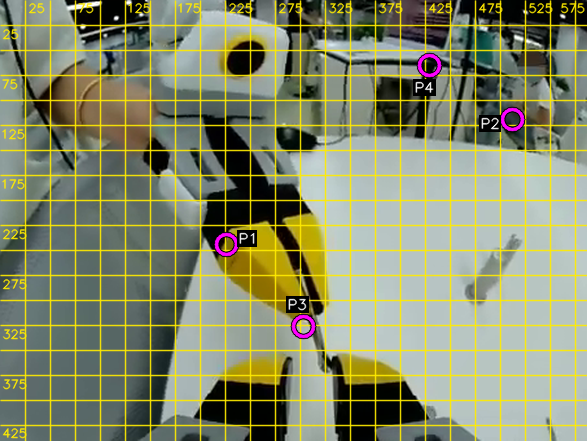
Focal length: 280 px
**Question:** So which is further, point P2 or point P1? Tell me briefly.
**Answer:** Farther: point P2

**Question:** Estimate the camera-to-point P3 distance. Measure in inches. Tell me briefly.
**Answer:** Approximately 9.1 in.

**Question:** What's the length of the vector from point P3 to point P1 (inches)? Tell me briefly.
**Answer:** It's about 5.9 in.

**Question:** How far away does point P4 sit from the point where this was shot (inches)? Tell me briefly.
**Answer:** The camera is 18.9 in from point P4.

